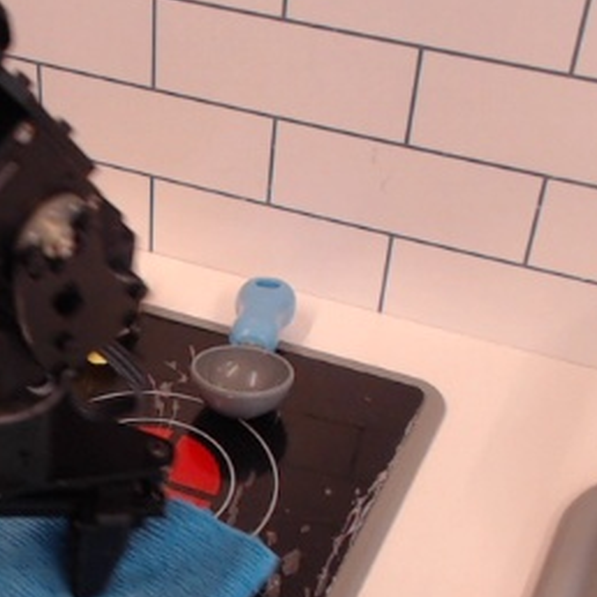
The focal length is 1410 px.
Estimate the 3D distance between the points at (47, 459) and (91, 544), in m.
0.034
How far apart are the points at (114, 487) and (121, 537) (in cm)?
1.7
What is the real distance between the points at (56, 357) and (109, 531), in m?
0.087
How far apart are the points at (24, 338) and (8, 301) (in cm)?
1.2
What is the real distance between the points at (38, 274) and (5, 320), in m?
0.023
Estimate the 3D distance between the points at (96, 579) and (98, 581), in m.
0.002
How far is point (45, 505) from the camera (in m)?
0.421
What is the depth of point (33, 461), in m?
0.389
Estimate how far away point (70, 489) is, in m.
0.420
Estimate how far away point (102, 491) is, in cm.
41.4
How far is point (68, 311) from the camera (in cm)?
33.4
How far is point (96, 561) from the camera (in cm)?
43.2
